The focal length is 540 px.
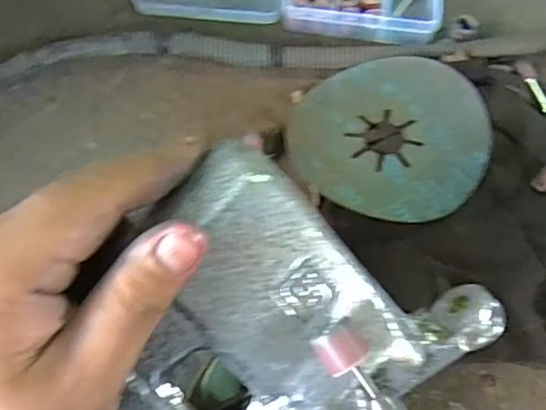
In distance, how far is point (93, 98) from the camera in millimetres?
338

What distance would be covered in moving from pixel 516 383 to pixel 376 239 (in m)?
0.098

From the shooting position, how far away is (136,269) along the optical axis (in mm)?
143

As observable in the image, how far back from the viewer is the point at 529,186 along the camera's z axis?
1.024 ft

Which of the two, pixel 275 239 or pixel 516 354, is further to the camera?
pixel 516 354

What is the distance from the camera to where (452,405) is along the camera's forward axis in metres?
0.264

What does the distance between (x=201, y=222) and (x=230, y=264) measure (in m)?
0.015

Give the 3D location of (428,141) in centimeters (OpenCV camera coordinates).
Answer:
(8.8, -3.5, 31.8)

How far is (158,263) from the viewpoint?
0.145m

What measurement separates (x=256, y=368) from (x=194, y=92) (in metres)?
0.219

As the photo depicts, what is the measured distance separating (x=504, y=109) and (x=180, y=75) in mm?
198

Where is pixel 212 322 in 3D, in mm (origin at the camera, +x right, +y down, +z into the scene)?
(-19, 37, 164)

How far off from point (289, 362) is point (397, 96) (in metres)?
0.209

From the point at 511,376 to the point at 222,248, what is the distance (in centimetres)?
18.8

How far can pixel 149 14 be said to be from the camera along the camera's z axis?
37.0 centimetres

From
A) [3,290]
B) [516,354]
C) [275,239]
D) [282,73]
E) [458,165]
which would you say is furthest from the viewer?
[282,73]

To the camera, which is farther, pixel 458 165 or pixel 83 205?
pixel 458 165

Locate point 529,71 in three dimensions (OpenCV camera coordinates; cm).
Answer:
(15.7, -8.1, 35.4)

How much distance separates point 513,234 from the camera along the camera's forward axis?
29.5cm

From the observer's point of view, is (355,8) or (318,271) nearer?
(318,271)

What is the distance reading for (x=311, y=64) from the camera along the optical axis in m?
0.354

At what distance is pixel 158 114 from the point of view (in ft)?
1.099

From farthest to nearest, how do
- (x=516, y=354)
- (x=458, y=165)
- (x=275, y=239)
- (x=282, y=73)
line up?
(x=282, y=73) > (x=458, y=165) > (x=516, y=354) > (x=275, y=239)
